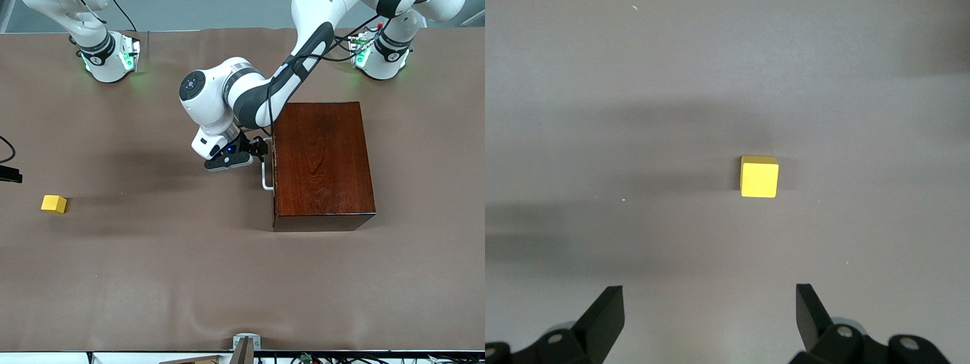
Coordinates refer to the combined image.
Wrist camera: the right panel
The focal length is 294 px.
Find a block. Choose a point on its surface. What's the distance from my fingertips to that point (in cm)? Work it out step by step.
Where the fingertips would meet: pixel (710, 290), depth ≈ 16.4 cm
Block: pixel (759, 176), depth ≈ 41.6 cm
Ahead = object depth - fingertip depth = 41.6 - 16.4 = 25.2 cm
Right of the fingertips ≈ 5.4 cm
Down from the fingertips ≈ -6.9 cm
Distance = √(ahead² + right² + down²) = √(25.2² + 5.4² + (-6.9)²) = 26.7 cm
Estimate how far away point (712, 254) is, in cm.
50.6
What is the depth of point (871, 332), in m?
0.562
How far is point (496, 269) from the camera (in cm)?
51.6
